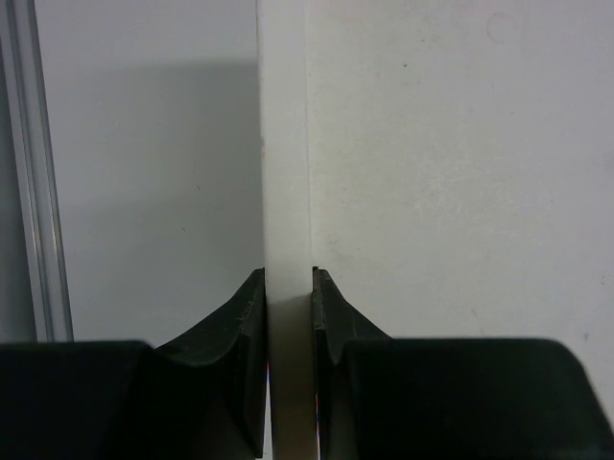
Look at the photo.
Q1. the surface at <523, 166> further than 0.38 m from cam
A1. no

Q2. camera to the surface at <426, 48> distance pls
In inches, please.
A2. 6.0 in

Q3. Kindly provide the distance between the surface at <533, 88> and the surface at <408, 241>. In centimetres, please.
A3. 8.3 cm

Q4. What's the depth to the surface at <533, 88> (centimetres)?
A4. 15.4 cm

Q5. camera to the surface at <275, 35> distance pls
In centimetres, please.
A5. 11.4 cm

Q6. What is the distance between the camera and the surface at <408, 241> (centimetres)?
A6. 15.4 cm

